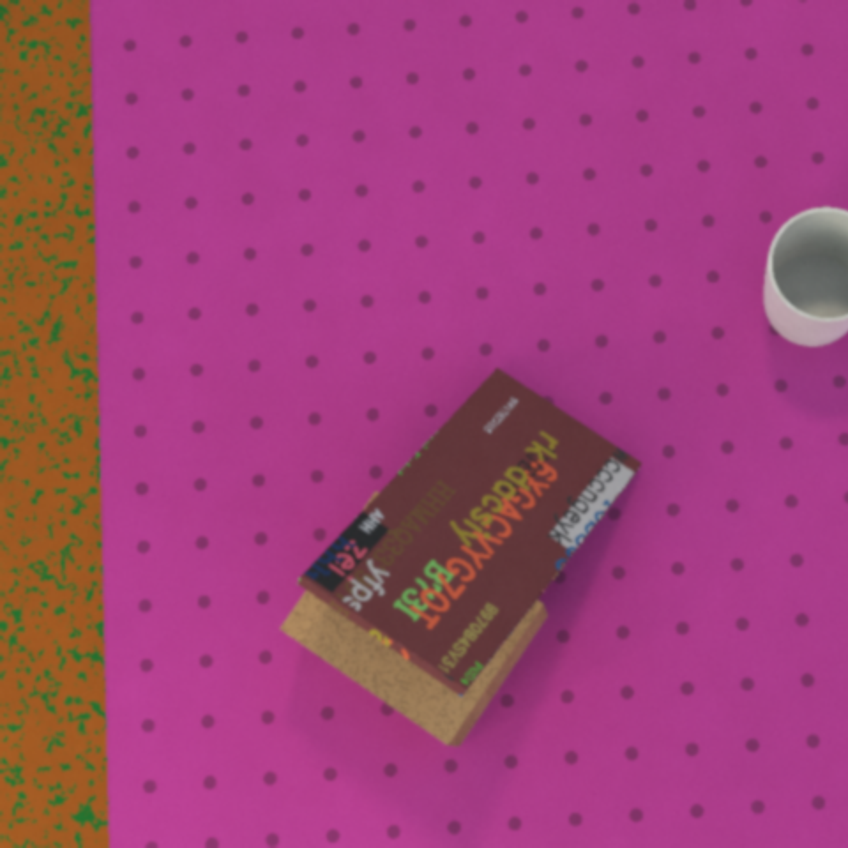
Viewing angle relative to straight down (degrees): 12 degrees
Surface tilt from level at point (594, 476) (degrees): 38 degrees
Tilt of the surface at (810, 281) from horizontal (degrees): 0 degrees
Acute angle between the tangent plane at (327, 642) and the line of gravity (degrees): 90 degrees
